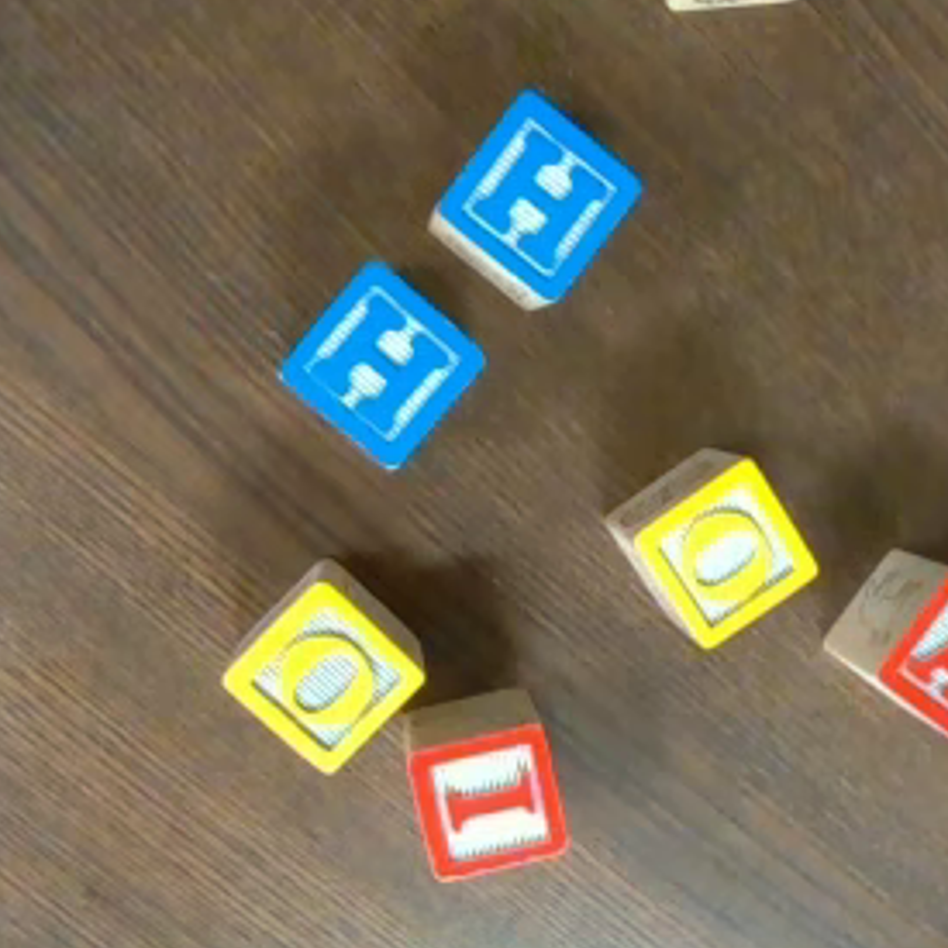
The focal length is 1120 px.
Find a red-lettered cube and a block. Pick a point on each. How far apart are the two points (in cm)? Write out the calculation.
Red-lettered cube: at (925, 636), depth ≈ 24.3 cm
Block: at (704, 532), depth ≈ 23.4 cm
Gap across the image ≈ 5.4 cm
Depth gap = 24.3 - 23.4 = 0.9 cm
Total distance = √(gap across the image² + depth gap²) = √(5.4² + 0.9²) = 5.5 cm
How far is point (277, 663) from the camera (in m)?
0.228
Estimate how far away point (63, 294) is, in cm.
24.0
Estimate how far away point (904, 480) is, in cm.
26.9
